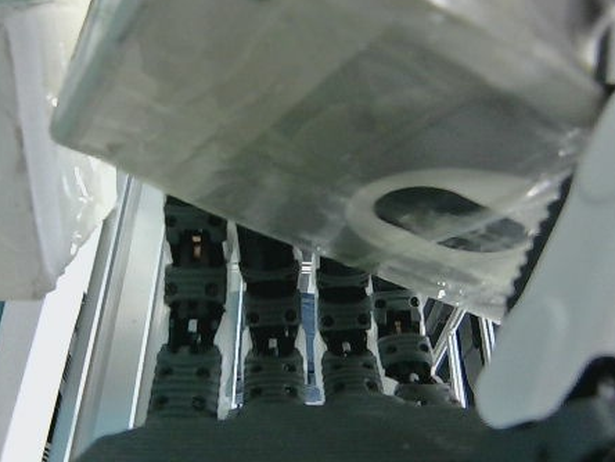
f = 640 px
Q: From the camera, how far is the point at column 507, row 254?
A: around 0.142 m
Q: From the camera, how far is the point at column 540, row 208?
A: around 0.126 m
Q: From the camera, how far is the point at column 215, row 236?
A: around 0.157 m
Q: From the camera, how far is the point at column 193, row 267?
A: around 0.158 m
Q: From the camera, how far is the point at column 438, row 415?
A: around 0.099 m
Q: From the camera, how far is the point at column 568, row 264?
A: around 0.075 m
